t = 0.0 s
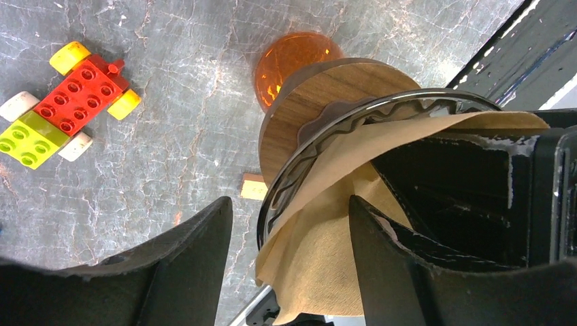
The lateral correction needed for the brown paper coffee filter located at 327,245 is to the right.
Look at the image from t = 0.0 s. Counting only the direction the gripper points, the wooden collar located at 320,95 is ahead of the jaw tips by 0.035 meters.
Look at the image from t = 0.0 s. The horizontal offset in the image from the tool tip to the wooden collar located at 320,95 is 0.015 meters to the right.
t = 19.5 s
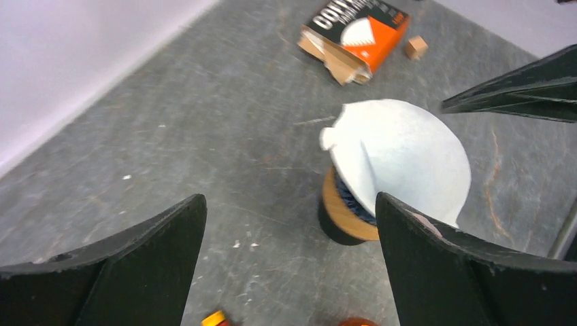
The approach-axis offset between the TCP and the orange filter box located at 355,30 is 0.399 meters.
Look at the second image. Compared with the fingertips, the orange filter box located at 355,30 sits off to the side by 0.108 meters to the right.
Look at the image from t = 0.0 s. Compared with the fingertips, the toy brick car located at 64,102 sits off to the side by 0.177 meters to the left.
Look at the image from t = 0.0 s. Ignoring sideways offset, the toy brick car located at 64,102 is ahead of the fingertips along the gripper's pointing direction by 0.104 meters.
